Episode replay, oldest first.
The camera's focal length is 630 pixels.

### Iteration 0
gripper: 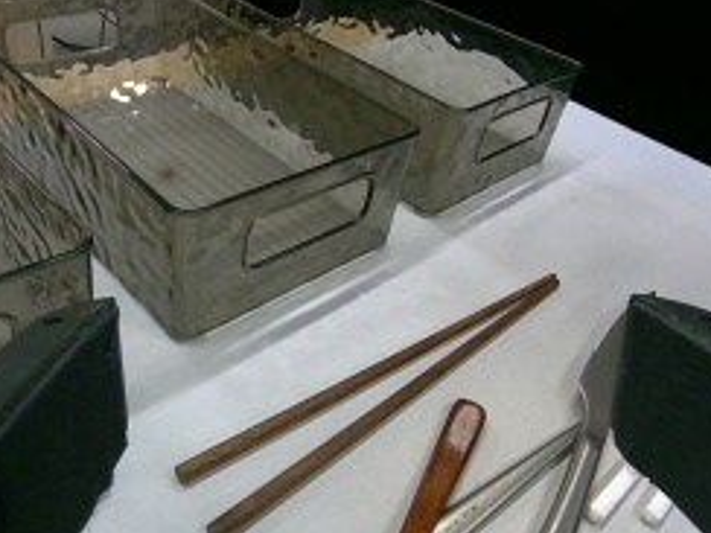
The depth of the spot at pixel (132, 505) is 9 in.
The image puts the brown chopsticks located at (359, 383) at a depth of 12 in.
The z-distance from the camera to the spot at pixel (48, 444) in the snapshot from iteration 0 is 3 in.
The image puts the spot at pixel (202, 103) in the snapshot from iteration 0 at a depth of 19 in.

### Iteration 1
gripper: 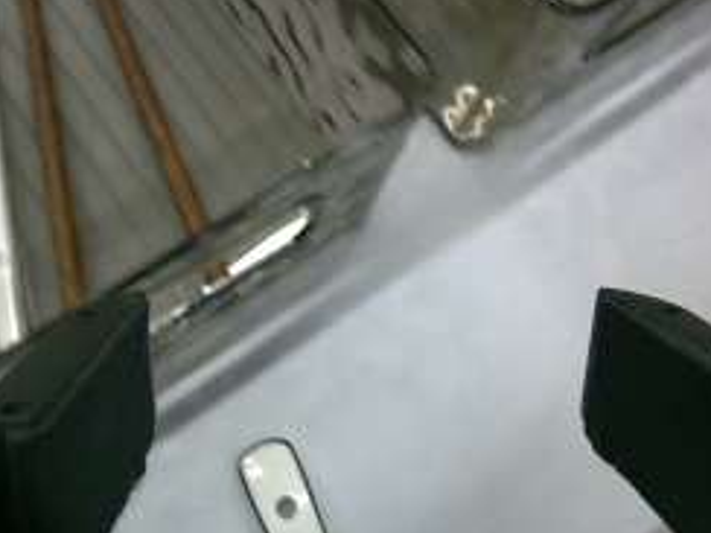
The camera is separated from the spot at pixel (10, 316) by 7 in.

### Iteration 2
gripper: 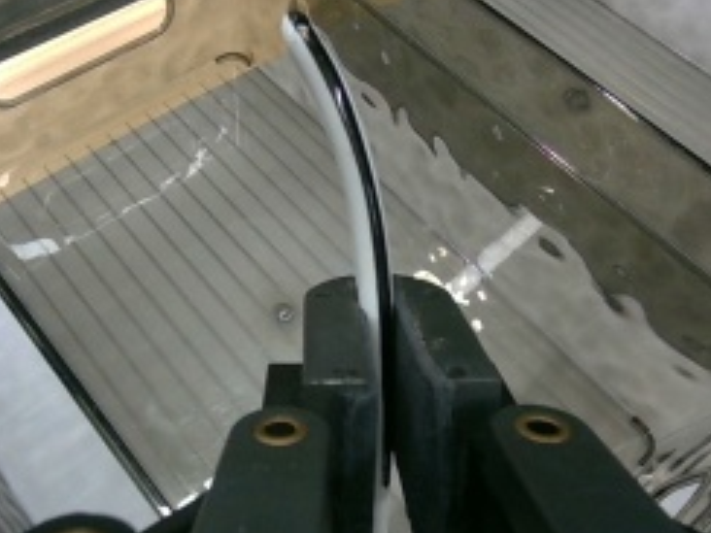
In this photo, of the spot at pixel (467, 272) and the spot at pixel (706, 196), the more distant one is the spot at pixel (467, 272).
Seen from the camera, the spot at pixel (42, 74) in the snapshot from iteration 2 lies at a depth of 10 in.
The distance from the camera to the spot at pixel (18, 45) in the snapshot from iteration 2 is 9 in.

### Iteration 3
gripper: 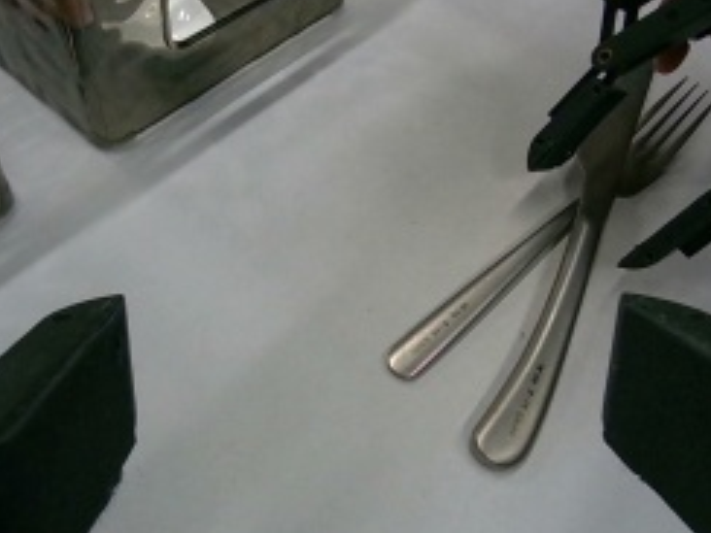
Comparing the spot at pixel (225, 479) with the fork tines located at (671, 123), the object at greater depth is the fork tines located at (671, 123).
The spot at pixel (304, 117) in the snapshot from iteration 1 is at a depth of 9 in.
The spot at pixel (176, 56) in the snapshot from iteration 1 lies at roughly 9 in from the camera.
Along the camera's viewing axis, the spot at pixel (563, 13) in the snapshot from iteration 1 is 6 in out.
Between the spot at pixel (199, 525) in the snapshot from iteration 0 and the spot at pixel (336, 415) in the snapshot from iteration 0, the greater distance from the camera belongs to the spot at pixel (336, 415) in the snapshot from iteration 0.
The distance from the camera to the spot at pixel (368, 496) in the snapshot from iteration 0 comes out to 10 in.
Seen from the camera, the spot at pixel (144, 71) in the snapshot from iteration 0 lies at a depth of 19 in.
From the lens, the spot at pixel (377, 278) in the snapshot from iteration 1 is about 8 in away.
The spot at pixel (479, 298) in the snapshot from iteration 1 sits 8 in from the camera.
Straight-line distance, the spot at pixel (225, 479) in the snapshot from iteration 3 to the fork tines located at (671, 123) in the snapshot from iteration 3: 10 in.
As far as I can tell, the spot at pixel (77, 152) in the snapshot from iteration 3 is 10 in from the camera.
